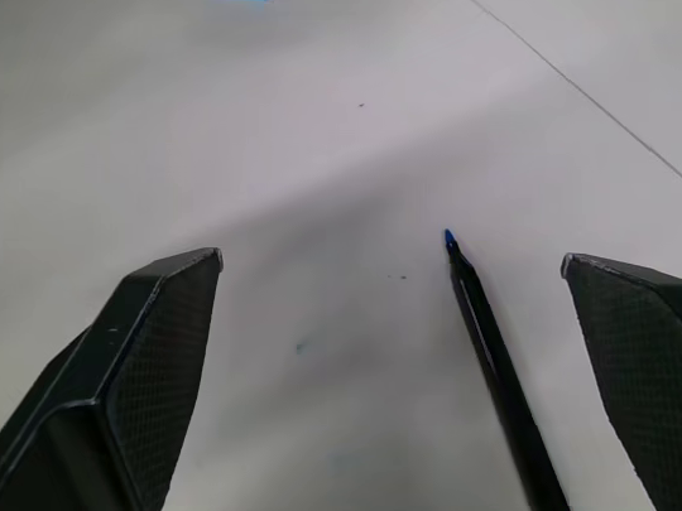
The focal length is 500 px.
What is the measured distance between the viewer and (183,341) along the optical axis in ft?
0.265

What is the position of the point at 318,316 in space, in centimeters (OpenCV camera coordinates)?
(-0.8, 2.2, 17.9)

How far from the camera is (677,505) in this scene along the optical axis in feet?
0.237

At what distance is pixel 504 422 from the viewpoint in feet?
0.545

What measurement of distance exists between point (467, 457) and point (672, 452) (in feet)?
0.316

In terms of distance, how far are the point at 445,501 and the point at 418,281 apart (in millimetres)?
77

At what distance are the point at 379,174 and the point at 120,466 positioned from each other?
177 mm

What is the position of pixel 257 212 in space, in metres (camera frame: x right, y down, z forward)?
(-0.034, -0.017, 0.201)

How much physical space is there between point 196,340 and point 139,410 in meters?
0.024

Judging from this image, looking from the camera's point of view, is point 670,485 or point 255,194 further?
point 255,194

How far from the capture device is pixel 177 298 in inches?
3.06

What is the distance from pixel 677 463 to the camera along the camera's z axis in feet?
0.235

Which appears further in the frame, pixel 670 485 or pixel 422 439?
pixel 422 439

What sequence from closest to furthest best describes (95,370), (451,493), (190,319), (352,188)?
(95,370), (190,319), (451,493), (352,188)

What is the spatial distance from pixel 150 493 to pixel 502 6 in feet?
1.076

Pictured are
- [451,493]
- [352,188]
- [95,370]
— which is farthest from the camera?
[352,188]

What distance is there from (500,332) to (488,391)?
24 mm

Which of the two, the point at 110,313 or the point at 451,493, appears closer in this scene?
the point at 110,313

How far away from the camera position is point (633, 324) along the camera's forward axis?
81mm

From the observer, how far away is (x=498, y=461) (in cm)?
16.2

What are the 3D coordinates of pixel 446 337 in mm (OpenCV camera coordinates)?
(38, 30, 184)

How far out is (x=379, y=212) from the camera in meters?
0.210

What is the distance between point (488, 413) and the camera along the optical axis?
17.0 cm
